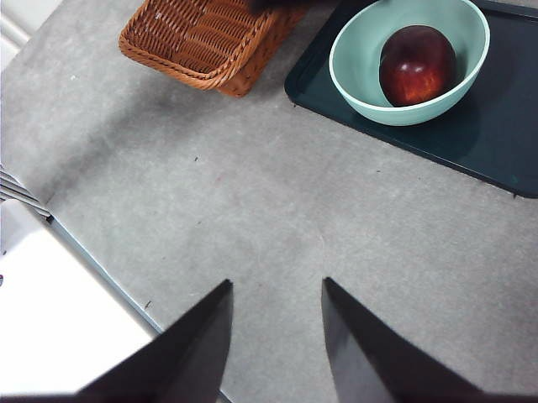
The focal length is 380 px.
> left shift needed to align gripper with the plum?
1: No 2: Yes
1
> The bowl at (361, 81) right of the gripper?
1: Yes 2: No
1
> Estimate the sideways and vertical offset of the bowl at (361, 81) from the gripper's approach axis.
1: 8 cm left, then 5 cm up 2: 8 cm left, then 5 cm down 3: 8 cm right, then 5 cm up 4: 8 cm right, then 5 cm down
3
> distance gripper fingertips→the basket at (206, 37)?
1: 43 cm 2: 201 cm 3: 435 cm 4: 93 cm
1
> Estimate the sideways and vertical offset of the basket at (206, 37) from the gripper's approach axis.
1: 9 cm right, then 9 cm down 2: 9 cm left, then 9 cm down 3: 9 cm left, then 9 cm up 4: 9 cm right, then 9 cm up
3
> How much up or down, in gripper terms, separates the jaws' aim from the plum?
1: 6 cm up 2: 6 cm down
1
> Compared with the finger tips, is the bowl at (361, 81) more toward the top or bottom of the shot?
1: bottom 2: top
2
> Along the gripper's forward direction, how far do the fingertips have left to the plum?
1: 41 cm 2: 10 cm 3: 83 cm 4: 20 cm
4
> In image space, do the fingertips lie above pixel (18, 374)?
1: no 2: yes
2
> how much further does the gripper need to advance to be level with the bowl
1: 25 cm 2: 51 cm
1
